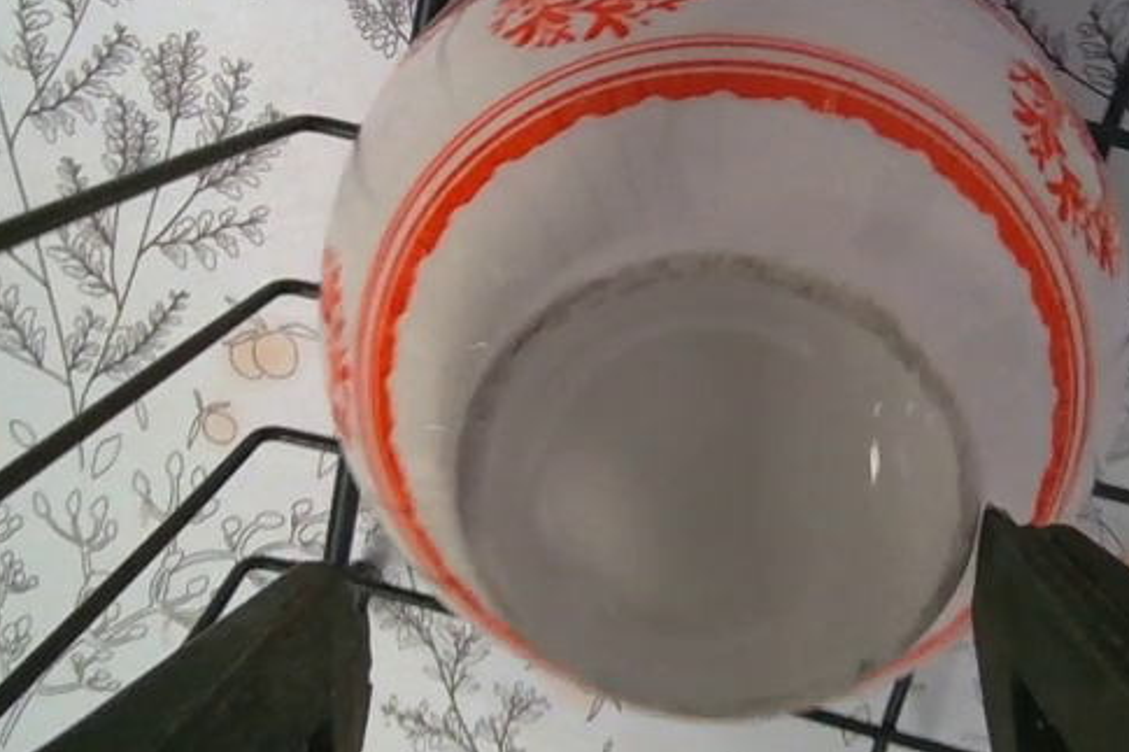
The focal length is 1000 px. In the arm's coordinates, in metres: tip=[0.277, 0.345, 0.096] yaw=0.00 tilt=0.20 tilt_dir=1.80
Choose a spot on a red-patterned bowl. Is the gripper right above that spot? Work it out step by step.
Red-patterned bowl: at (704, 273)
Where the gripper would land: (664, 613)
Gap right in the picture: about 0.004 m
Gap up in the picture: about 0.033 m
Picture right, in the arm's axes = (cos(yaw), sin(yaw)) = (cos(0.00), sin(0.00)) = (1.000, 0.000)
Picture up, in the arm's axes = (-sin(yaw), cos(yaw)) = (0.000, 1.000)
Move = gap right * picture right + gap up * picture up = 0.004 * (1.000, 0.000) + 0.033 * (0.000, 1.000) = (0.004, 0.033) m
New position = tip + move = (0.277, 0.345) + (0.004, 0.033) = (0.281, 0.378) m
Length of the move = sqrt(0.004^2 + 0.033^2) = 0.033 m
Lined up (within 0.02 m)? 0.033 >= 0.02, so no
